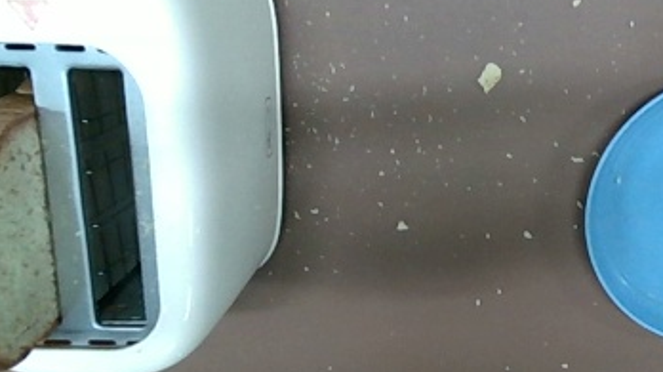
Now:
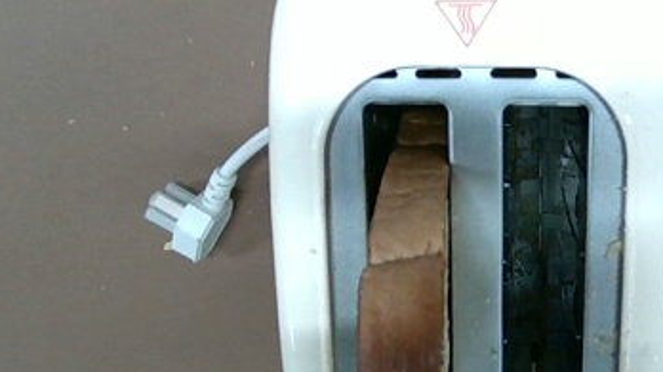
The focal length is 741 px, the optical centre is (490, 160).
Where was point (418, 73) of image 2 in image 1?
[6, 46]
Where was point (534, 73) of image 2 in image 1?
[83, 48]
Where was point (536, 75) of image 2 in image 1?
[84, 50]
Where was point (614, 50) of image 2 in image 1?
[128, 35]
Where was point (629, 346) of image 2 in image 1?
[159, 226]
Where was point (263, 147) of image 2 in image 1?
out of view
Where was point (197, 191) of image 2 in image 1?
out of view
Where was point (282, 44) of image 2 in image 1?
out of view
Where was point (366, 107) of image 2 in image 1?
out of view
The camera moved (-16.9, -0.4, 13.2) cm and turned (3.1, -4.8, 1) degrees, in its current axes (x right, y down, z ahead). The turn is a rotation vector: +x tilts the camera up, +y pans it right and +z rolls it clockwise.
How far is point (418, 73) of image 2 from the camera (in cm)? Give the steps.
Same point in image 1: (6, 46)
Lens distortion: small
With the camera's turn undone = (6, 46) rotated by (-3.1, 4.8, -1) degrees = (91, 99)
Disparity in x = 91 - 418 = -327 px
Pixels from centre = 91 - 490 = -399 px
Depth = (focal length * move right - pixels from centre * move ahead) / disparity = (741 * (-16.9) - (-399) * 13.2) / (-327) = (-12522.9 - (-5266.8)) / (-327) = -7256.1 / (-327) = 22.2 cm
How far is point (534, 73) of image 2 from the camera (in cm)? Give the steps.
Same point in image 1: (83, 48)
Lens distortion: small
With the camera's turn undone = (83, 48) rotated by (-3.1, 4.8, -1) degrees = (161, 99)
Disparity in x = 161 - 534 = -373 px
Pixels from centre = 161 - 490 = -329 px
Depth = (focal length * move right - pixels from centre * move ahead) / disparity = (741 * (-16.9) - (-329) * 13.2) / (-373) = (-12522.9 - (-4342.8)) / (-373) = -8180.1 / (-373) = 21.9 cm
